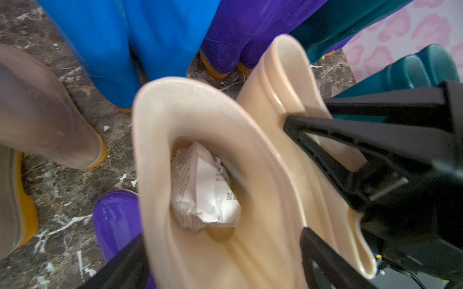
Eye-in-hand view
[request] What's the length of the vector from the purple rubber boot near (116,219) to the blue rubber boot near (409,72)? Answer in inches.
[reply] ~15.7 inches.
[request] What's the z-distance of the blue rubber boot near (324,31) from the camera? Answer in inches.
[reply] ~12.3 inches.
